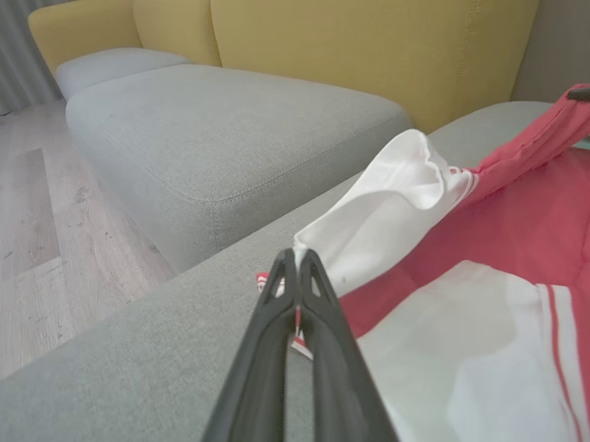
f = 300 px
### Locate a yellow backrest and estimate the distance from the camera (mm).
(364, 48), 751 millimeters

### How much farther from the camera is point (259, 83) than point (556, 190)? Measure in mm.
526 millimeters.

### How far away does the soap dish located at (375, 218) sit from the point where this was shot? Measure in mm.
I can't see the soap dish here.

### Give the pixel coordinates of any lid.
I can't tell, because I don't see any lid.

